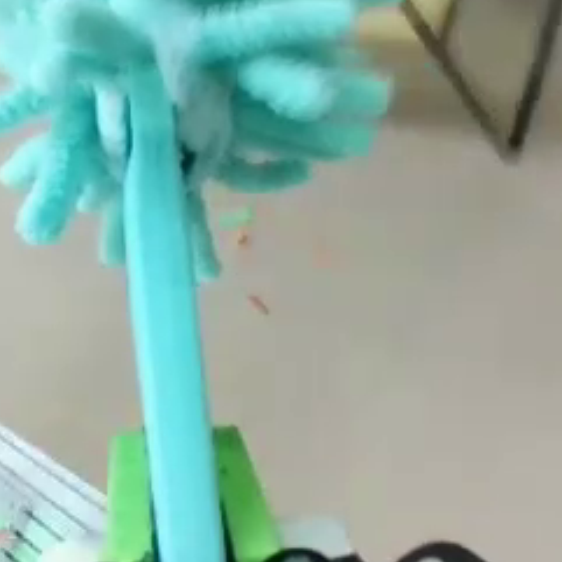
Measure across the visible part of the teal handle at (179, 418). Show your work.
Actual size ≈ 1.0 cm
Edges: (144, 422), (209, 415)
Size in pixels = √((209 − 144)² + (422 − 415)²) = 65 px
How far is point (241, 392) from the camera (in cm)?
70.1
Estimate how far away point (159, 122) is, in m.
0.152
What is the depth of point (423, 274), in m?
0.635
